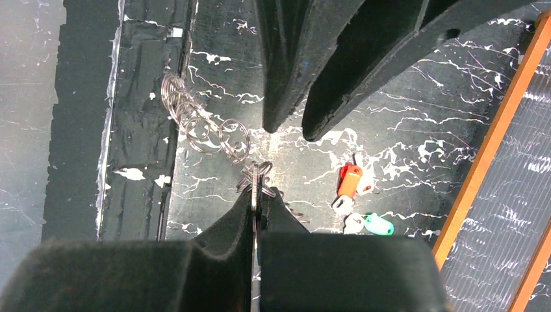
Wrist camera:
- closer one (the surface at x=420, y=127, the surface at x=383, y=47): surface at x=383, y=47
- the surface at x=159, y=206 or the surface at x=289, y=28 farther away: surface at x=159, y=206
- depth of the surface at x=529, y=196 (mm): 421
